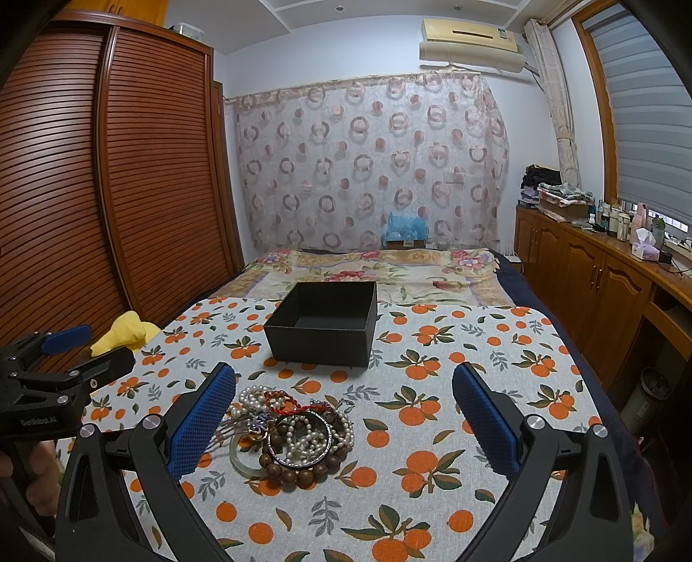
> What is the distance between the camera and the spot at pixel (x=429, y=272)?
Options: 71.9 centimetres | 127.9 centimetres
127.9 centimetres
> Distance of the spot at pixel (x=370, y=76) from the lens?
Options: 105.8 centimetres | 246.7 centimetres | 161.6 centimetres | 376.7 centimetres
161.6 centimetres
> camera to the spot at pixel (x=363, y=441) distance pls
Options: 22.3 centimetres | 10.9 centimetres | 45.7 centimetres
22.3 centimetres
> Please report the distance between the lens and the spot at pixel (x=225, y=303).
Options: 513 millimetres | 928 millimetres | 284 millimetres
513 millimetres
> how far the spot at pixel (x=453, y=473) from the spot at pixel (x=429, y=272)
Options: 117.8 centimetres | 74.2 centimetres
117.8 centimetres
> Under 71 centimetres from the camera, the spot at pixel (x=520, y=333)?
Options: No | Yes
Yes
